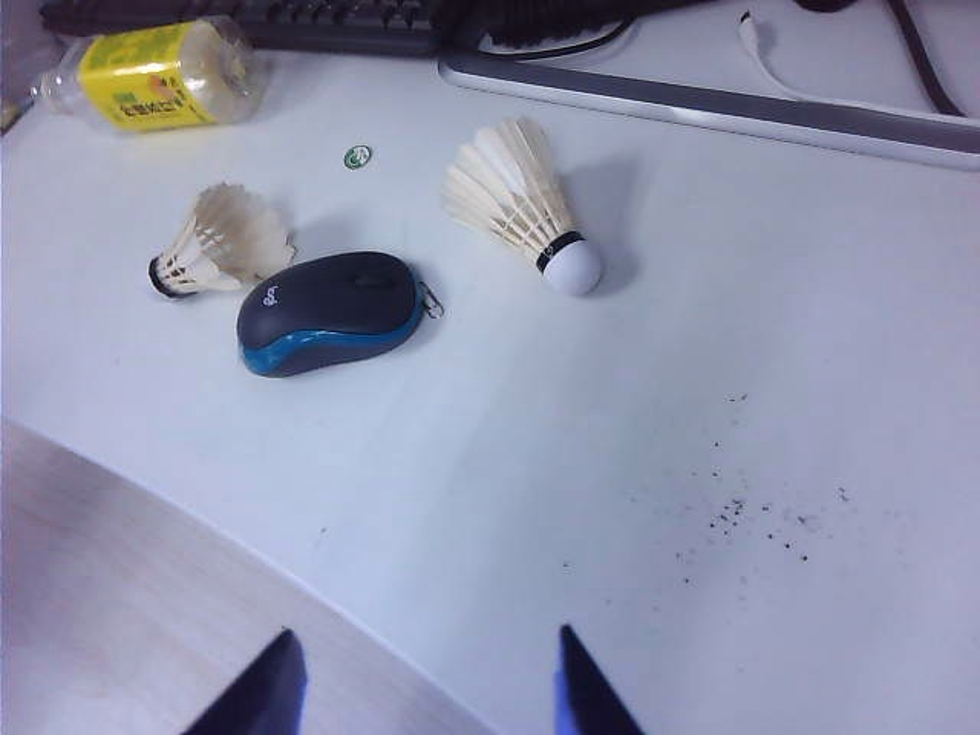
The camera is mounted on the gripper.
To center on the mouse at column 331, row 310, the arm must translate left.
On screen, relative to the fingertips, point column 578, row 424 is higher.
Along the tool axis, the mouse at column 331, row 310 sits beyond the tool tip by 23.6 cm.
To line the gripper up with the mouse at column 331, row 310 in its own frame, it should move 7.7 cm to the left and 7.1 cm down.
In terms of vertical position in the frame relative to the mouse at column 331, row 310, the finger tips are further down.
